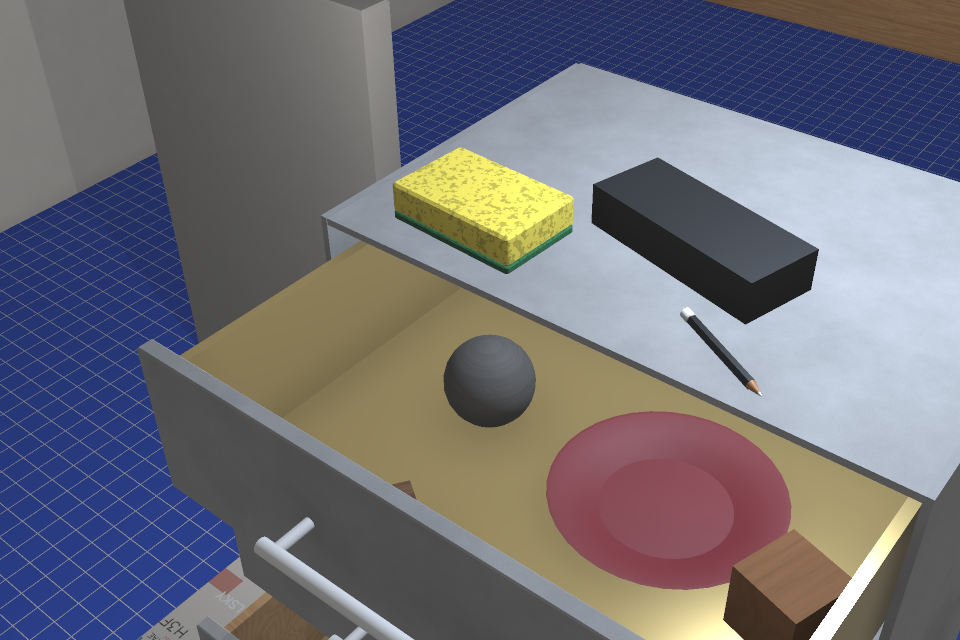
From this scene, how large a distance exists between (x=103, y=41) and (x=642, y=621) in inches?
122.73

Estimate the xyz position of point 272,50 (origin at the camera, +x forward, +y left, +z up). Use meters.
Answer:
(2.073, 0.381, 0.495)

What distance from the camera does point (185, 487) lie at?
0.772 metres

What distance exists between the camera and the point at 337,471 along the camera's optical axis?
0.620 metres

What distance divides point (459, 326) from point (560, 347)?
0.086m

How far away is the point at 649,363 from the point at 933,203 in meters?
0.284

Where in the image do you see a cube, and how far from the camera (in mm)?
[783,590], 641 mm

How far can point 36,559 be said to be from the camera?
91.92 inches

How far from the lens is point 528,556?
0.728 m

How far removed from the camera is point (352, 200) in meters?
0.828

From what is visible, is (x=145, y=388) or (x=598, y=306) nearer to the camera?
(x=598, y=306)

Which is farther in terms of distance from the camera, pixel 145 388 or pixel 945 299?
pixel 145 388

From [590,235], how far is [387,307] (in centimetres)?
18.8

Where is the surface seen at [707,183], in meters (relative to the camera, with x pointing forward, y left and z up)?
(0.839, -0.169, 0.101)

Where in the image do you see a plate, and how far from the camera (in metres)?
(666, 499), 0.760 metres

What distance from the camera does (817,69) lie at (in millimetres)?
4080

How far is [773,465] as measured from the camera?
765 millimetres

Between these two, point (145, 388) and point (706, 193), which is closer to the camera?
point (706, 193)

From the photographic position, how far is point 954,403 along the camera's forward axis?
0.643 meters
